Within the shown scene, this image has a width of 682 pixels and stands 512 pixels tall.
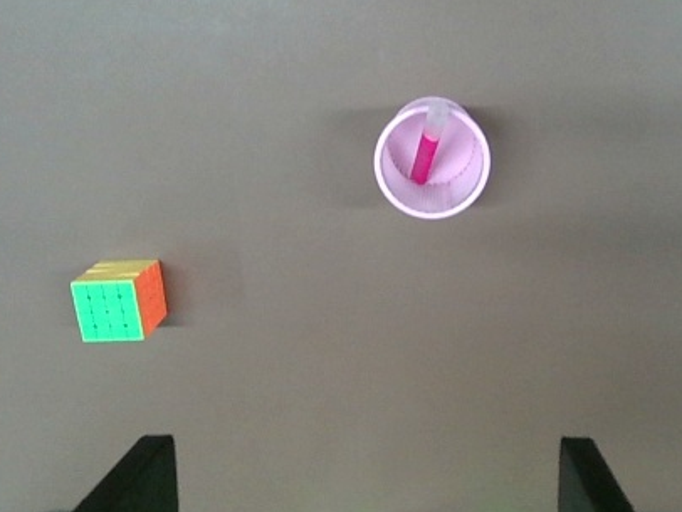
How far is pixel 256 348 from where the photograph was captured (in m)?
0.687

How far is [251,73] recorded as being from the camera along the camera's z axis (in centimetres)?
59.4

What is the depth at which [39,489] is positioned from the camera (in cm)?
78.0

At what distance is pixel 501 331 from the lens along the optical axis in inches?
25.42

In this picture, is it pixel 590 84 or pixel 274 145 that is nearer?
pixel 590 84

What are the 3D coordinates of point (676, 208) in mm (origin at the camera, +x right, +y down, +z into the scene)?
(316, -44, 582)

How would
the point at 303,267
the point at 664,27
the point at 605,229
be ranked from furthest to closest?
1. the point at 303,267
2. the point at 605,229
3. the point at 664,27

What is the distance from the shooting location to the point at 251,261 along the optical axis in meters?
0.655

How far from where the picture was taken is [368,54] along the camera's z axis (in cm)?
57.4

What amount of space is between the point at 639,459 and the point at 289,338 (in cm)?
39.3

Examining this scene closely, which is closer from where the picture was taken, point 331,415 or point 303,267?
point 303,267

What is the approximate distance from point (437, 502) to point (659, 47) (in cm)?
52.1

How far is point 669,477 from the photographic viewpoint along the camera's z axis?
676 mm

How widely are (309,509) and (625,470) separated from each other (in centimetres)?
35.0

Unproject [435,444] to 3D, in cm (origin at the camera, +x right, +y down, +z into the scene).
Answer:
(10.2, 20.1, 69.8)

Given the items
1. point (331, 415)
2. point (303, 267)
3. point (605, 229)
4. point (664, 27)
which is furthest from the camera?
point (331, 415)

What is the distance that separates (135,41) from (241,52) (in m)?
0.096

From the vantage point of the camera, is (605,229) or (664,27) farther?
(605,229)

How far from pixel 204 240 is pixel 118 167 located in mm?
106

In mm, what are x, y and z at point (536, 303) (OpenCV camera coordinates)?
(194, 47, 631)

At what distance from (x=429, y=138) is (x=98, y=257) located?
0.365m

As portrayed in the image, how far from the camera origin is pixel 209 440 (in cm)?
73.1

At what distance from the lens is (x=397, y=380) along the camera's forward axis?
67.8 cm
